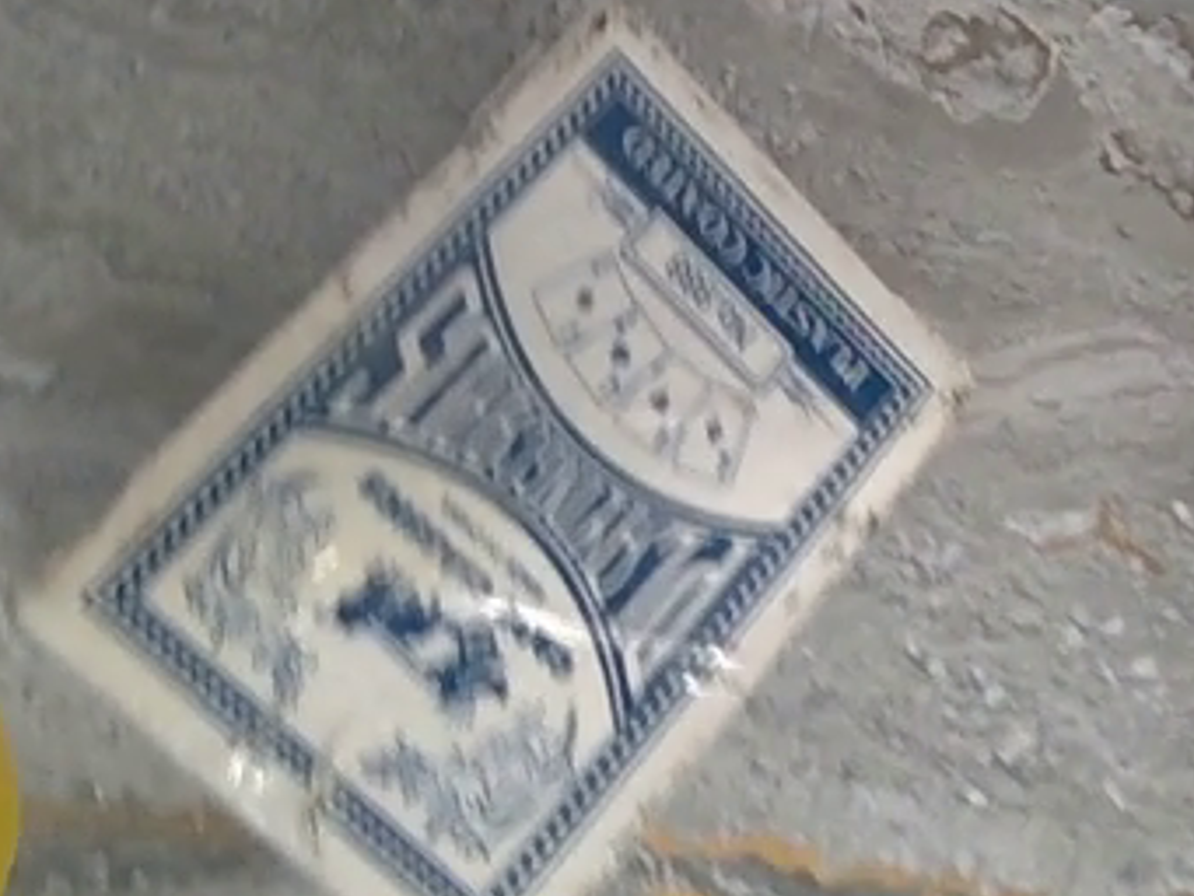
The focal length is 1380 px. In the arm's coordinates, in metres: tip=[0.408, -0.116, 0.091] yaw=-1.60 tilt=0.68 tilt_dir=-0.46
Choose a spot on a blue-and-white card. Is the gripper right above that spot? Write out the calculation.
Blue-and-white card: pixel (491, 530)
Going straight down, the gripper lands at: (450, 663)
Error right in the picture: about 0.004 m
Error up in the picture: about 0.014 m
Picture right, in the arm's axes = (cos(yaw), sin(yaw)) = (cos(-1.60), sin(-1.60)) = (-0.029, -1.000)
Picture up, in the arm's axes = (-sin(yaw), cos(yaw)) = (1.000, -0.029)
Move = error right * picture right + error up * picture up = 0.004 * (-0.029, -1.000) + 0.014 * (1.000, -0.029) = (0.014, -0.004) m
New position = tip + move = (0.408, -0.116) + (0.014, -0.004) = (0.422, -0.120) m
Distance to move = sqrt(0.014^2 + (-0.004)^2) = 0.015 m
Lined up (within 0.02 m)? 0.015 < 0.02, so yes
